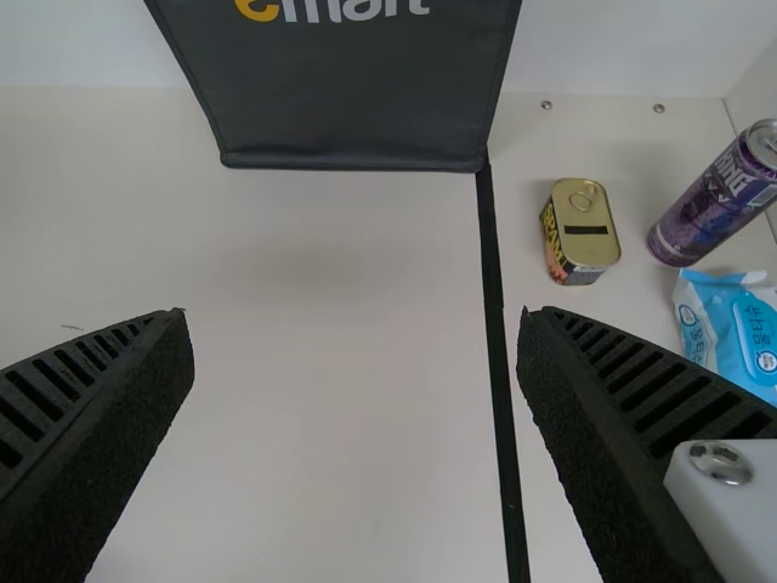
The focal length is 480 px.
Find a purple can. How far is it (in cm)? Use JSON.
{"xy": [716, 201], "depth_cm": 40.4}
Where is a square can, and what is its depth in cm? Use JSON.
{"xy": [582, 232], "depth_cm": 45.5}
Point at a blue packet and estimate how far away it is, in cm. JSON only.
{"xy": [735, 329], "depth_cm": 40.6}
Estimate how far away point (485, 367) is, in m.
0.446
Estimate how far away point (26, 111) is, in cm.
57.2
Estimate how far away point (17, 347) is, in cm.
44.9
